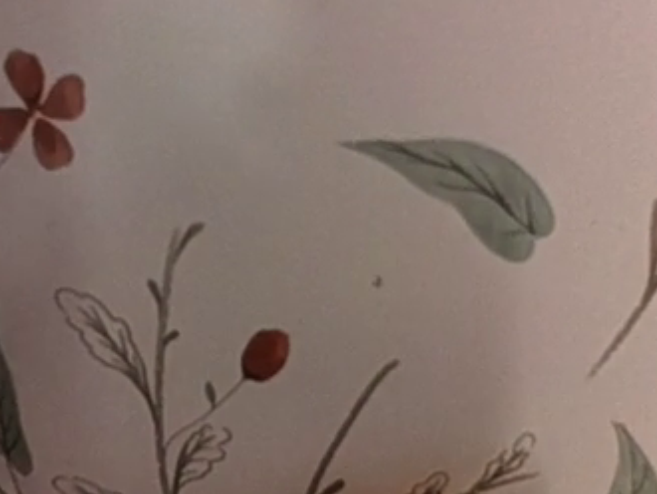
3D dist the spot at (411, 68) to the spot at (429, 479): 5.7 centimetres
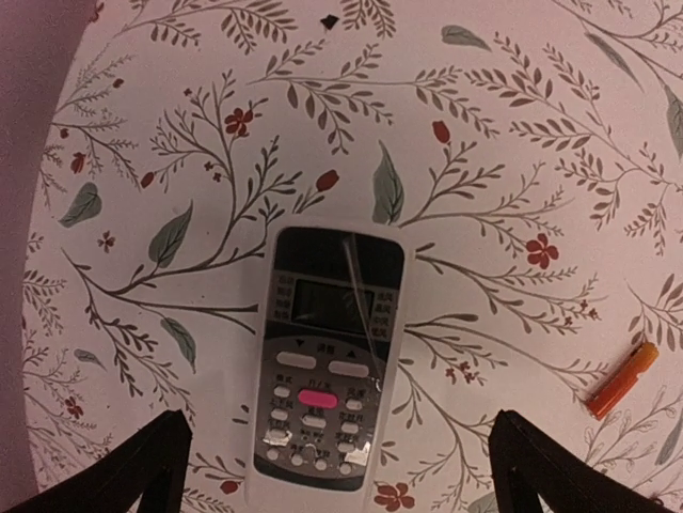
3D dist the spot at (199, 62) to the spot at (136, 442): 15.9 centimetres
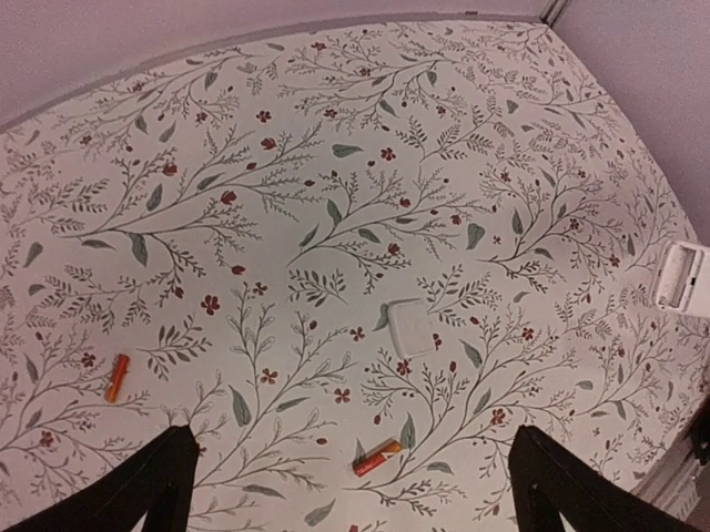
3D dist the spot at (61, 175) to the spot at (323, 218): 30.0 centimetres
